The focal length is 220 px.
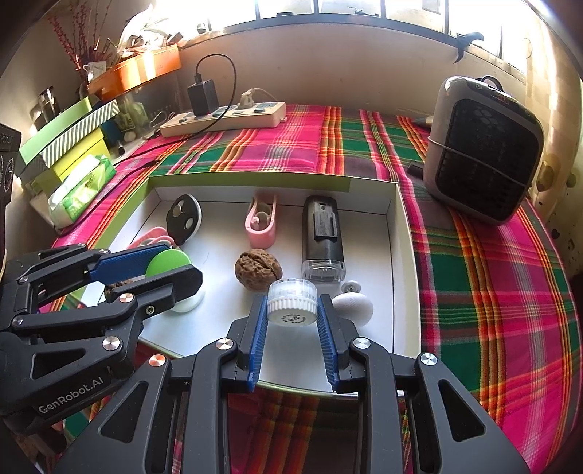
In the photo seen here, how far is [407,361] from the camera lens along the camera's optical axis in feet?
0.225

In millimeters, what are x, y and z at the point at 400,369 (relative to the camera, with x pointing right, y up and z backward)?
(40, -46, -65)

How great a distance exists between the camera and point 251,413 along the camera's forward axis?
0.098 metres

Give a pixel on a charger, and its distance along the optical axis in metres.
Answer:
(203,98), 0.323 metres

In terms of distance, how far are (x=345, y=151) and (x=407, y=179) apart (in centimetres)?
8.7

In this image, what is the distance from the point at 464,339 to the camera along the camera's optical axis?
10.9 centimetres

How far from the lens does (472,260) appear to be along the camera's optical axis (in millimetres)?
146

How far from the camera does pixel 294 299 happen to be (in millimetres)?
107

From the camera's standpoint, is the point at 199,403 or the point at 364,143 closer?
the point at 199,403

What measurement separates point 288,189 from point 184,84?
552mm

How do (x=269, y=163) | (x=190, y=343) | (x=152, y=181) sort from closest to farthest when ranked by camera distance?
1. (x=190, y=343)
2. (x=152, y=181)
3. (x=269, y=163)

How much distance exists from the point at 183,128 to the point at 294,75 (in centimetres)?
27.0

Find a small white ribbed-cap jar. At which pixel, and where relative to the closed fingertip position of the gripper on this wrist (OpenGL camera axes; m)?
(292, 303), offset (0.000, 0.008, 0.023)

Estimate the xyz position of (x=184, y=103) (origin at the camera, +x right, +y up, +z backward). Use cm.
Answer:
(-29.7, 39.6, -49.1)

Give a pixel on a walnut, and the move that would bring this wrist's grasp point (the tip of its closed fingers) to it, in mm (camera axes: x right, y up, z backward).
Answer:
[259, 270], offset (-19, 21, -1)

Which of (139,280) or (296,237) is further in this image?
(296,237)

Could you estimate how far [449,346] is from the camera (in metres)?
0.108

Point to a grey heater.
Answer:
(481, 150)

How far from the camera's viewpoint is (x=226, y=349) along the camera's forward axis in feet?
0.246

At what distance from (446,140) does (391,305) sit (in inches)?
5.81

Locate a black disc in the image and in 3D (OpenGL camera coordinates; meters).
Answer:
(184, 219), at (-0.087, 0.021, -0.170)

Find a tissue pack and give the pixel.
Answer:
[80,190]

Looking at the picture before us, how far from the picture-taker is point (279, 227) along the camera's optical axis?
0.592 feet
